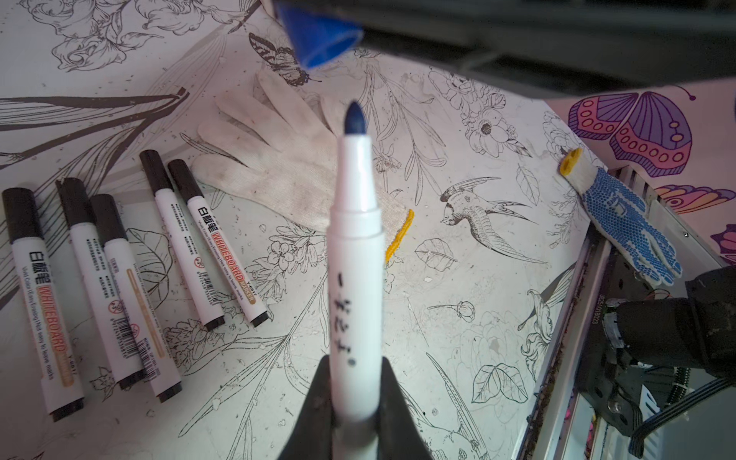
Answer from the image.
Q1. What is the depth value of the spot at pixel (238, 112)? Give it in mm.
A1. about 246 mm

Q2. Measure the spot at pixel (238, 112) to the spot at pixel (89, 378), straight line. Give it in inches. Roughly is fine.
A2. about 8 in

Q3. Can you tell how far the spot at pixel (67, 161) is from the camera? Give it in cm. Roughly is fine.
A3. about 19 cm

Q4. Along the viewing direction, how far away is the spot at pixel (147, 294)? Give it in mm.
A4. about 182 mm

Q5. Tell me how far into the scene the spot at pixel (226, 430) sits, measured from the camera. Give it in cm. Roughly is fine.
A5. about 17 cm

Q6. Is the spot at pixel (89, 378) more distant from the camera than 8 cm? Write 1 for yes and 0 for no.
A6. 1

